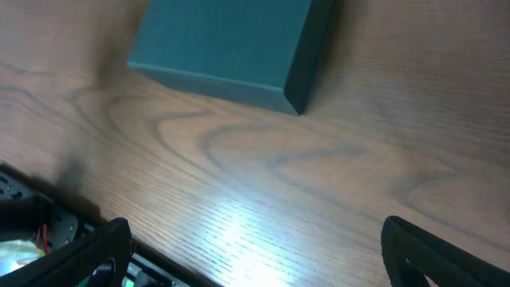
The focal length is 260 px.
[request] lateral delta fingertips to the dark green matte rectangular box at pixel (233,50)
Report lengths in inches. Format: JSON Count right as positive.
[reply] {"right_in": -0.8}
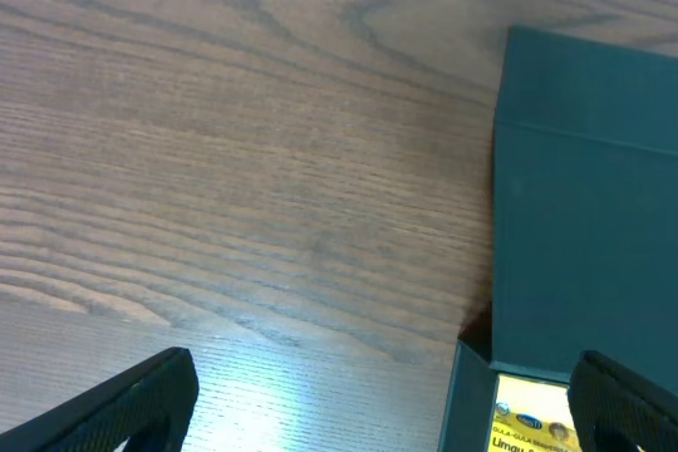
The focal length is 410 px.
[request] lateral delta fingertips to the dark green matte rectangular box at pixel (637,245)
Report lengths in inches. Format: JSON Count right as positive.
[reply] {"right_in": 6.7}
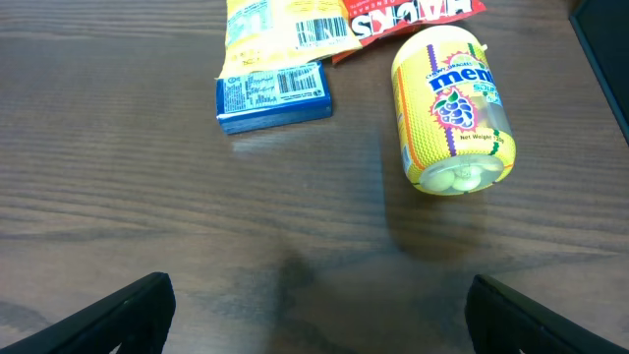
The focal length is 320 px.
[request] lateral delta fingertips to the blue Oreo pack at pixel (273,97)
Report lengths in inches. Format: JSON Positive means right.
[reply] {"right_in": -1.1}
